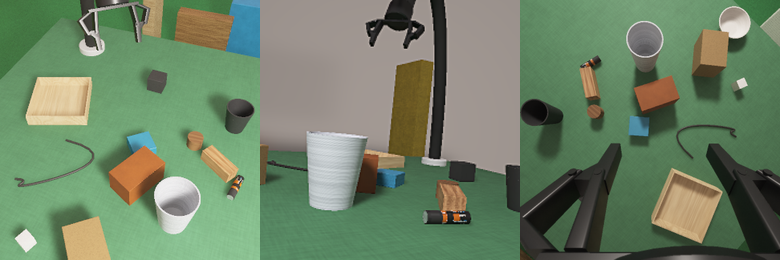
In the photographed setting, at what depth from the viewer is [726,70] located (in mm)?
424

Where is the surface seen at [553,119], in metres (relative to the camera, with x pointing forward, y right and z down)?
(0.364, -0.273, -0.030)

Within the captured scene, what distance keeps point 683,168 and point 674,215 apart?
156 mm

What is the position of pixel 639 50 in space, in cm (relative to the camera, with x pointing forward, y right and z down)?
(39.5, -3.1, -24.8)

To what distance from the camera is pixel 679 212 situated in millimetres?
411

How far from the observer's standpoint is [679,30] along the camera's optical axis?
42.2cm

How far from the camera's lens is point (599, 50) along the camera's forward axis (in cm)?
41.5

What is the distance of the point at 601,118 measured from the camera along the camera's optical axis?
0.413 metres

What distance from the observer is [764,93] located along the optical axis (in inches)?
16.76

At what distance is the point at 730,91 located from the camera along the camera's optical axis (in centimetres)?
42.3

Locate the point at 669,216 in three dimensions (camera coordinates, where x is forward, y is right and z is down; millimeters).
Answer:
(410, 64, 281)

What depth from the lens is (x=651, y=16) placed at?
42.1 cm

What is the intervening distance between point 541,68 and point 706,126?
56.6 cm

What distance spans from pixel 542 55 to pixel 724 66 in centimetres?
56.0

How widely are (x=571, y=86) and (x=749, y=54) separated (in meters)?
0.603

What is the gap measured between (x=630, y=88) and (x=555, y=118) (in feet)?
0.775

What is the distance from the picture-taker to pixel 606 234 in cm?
40.8
